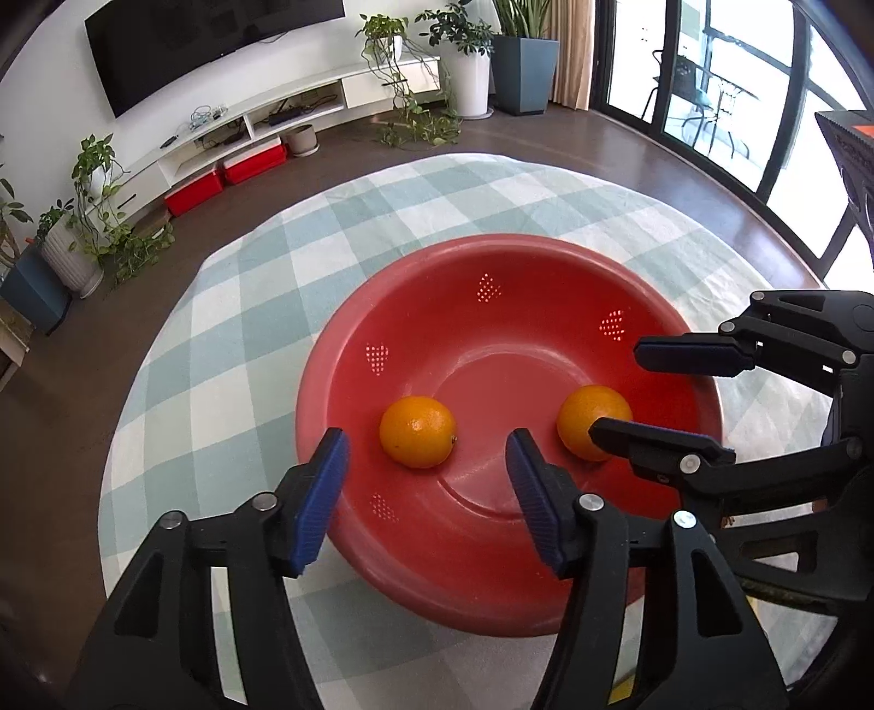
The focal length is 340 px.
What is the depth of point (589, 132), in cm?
151.7
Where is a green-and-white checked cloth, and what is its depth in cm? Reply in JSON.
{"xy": [205, 435], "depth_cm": 18.6}
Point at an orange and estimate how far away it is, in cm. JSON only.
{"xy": [417, 430], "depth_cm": 15.2}
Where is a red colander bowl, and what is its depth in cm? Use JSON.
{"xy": [492, 326], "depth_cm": 20.4}
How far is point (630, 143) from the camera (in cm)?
146.7
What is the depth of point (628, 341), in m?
0.17
